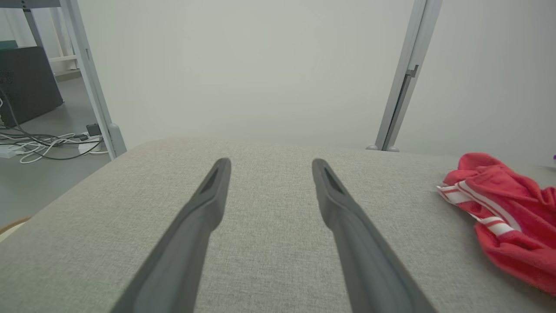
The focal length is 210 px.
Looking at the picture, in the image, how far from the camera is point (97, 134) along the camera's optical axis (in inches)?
46.48

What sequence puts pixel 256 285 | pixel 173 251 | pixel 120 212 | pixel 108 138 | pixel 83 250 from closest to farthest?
pixel 173 251 → pixel 256 285 → pixel 83 250 → pixel 120 212 → pixel 108 138

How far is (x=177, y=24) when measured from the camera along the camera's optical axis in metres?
0.606

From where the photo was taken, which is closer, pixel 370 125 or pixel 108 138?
pixel 370 125

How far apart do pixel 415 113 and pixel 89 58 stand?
3.526 feet

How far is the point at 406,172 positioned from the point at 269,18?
0.511 meters

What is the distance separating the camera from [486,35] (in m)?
0.527

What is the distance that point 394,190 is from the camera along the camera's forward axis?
297 millimetres

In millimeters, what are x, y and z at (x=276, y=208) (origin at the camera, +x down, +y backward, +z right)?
(71, -263, 0)

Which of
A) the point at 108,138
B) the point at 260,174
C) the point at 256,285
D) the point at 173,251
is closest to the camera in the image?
the point at 173,251

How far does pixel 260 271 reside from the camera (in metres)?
0.195

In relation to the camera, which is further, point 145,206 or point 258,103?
point 258,103

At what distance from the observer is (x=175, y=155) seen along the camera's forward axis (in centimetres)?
38.7

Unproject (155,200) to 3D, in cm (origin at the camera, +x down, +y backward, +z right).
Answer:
(6.5, -27.7, -15.9)

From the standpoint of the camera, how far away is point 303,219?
0.810 feet

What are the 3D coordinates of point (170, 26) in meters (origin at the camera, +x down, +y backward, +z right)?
(-0.362, -0.610, -0.309)

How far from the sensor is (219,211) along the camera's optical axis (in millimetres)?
83

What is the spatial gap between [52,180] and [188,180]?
105.5 cm

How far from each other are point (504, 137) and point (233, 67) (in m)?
0.879

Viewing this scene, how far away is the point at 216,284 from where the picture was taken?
0.184m

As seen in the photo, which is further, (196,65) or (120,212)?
(196,65)

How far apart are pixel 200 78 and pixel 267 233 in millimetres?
593

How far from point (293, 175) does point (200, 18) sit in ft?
1.787
